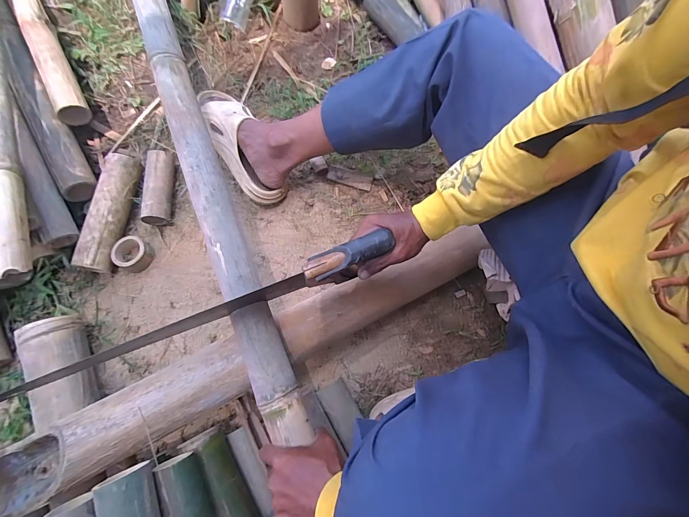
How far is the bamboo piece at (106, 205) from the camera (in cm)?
68.2
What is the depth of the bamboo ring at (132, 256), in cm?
66.4
